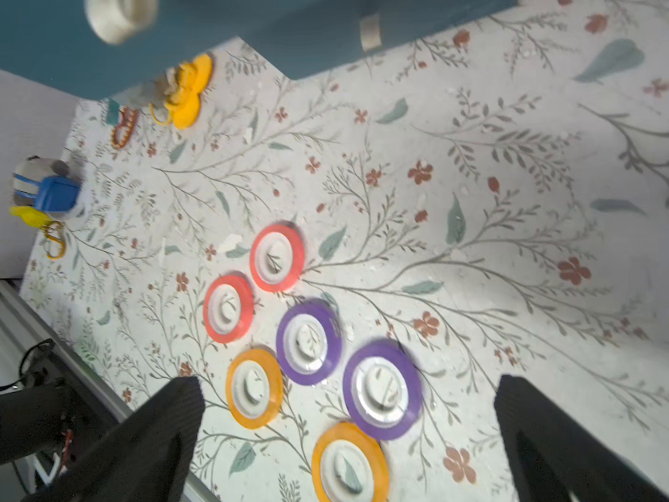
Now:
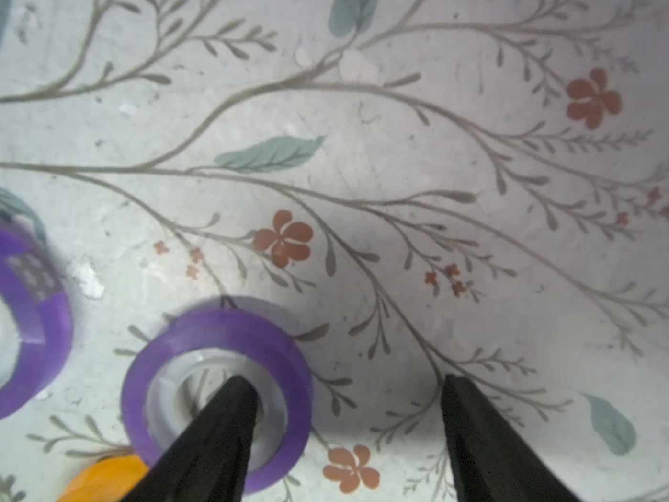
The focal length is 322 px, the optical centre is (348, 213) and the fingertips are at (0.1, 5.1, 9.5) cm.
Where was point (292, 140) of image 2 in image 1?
[431, 282]
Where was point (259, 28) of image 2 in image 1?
[420, 241]
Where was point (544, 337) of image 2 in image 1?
[571, 400]
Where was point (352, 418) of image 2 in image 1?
[459, 428]
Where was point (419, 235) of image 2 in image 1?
[489, 330]
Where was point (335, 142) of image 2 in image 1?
[449, 284]
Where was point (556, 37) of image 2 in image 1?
[547, 244]
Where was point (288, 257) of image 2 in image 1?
[428, 333]
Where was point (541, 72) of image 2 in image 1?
[542, 258]
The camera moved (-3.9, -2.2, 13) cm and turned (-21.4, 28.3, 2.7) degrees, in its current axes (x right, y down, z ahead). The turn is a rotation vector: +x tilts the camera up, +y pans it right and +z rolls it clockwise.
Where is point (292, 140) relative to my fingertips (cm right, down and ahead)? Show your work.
Match in image 1: (431, 282)
Lens distortion: small
Corrected for the turn = (431, 282) rotated by (21.4, -28.3, -2.7) degrees = (267, 158)
Disparity in x = 267 - 292 = -25 px
Pixels from centre = 267 - 348 = -81 px
Depth = (focal length · move right - pixels from centre · move ahead) / disparity = (322 · (-3.9) - (-81) · 13) / (-25) = (-1255.8 - (-1053)) / (-25) = -202.8 / (-25) = 8.1 cm
Right of the camera = (x - centre x) · depth / focal length = (292 - 348) · 8.1 / 322 = -1.4 cm
Down from the camera = (y - centre y) · depth / focal length = (140 - 213) · 8.1 / 322 = -1.8 cm
From the fingertips = (right, down, depth) - fingertips = (-1.4, -1.8, 8.1) - (0.1, 5.1, 9.5) = (-1.5, -6.9, -1.4) cm
Between the fingers? no
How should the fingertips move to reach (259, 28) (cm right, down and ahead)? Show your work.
Match in image 1: (420, 241)
Lens distortion: small, but non-square pixels can throw off triangulation
Estimated depth ≈ 8.0 cm
Right of the camera ≈ -2.2 cm
Down from the camera ≈ -4.3 cm
From the fingertips = (right, down, depth) - fingertips = (-2.2, -4.3, 8.0) - (0.1, 5.1, 9.5) = (-2.3, -9.4, -1.5) cm
Between the fingers? no
